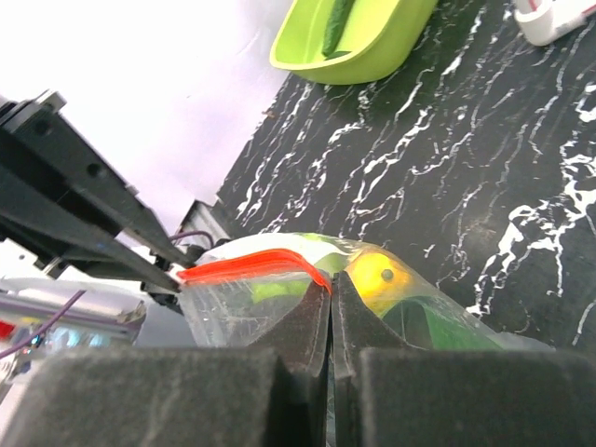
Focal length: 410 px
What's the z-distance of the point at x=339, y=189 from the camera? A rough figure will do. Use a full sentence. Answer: The estimated depth of the point at x=339, y=189 from the camera is 22 inches.
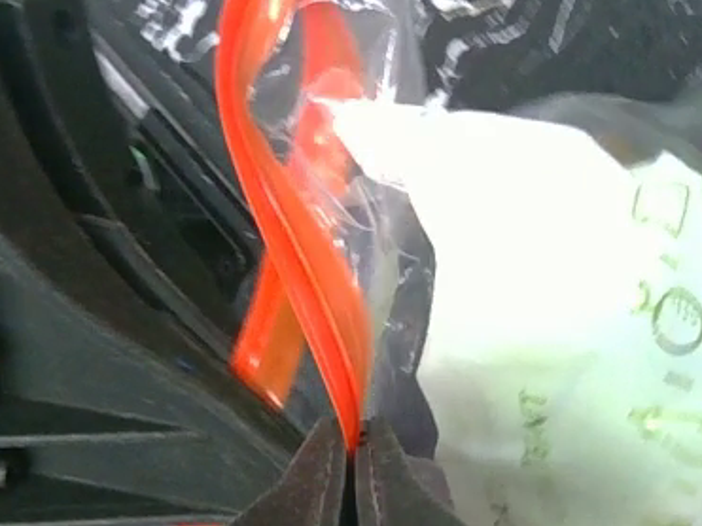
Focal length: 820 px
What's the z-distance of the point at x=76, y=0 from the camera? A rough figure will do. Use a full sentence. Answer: The estimated depth of the point at x=76, y=0 from the camera is 6 inches.
